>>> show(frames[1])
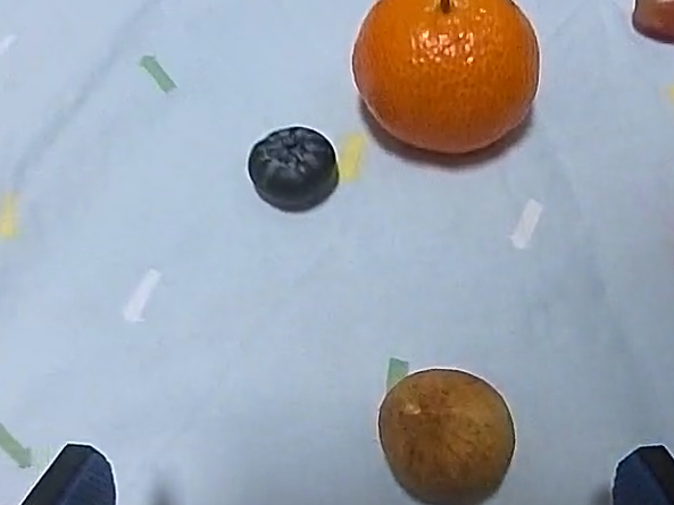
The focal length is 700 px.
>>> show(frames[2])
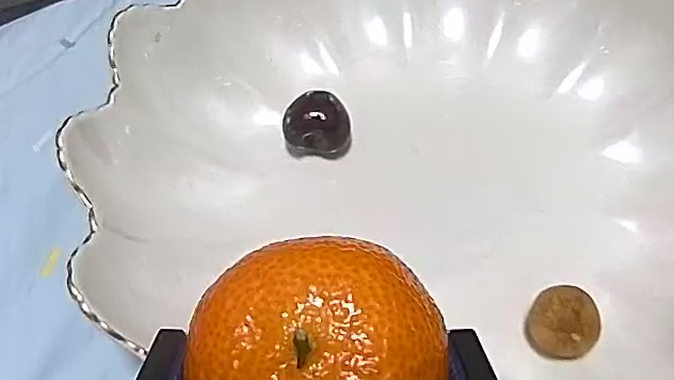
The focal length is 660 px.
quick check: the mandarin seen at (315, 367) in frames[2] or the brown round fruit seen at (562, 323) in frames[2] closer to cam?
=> mandarin
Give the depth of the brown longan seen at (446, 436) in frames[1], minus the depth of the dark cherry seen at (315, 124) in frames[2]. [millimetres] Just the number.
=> -154
